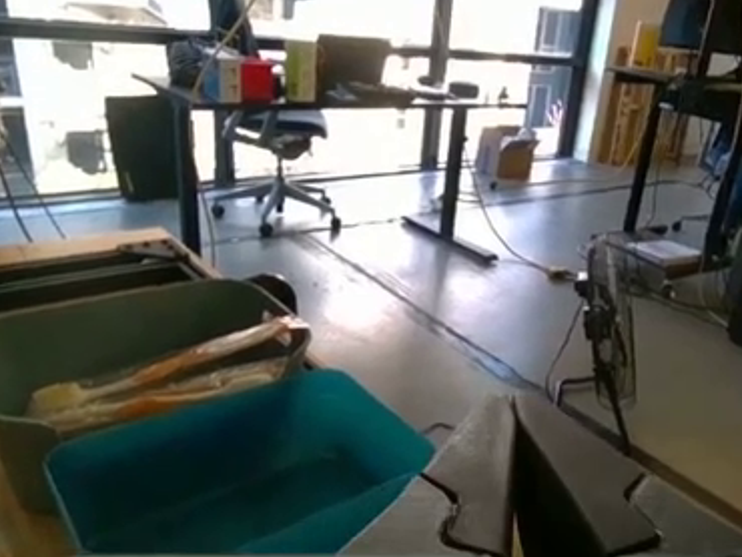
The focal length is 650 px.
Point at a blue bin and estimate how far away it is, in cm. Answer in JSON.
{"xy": [259, 473], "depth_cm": 43.5}
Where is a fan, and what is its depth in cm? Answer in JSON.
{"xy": [598, 285], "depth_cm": 194.3}
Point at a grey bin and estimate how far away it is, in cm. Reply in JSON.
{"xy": [77, 341], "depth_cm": 46.9}
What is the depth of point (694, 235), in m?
3.609
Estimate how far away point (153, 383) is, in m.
0.450
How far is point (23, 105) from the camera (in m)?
3.039
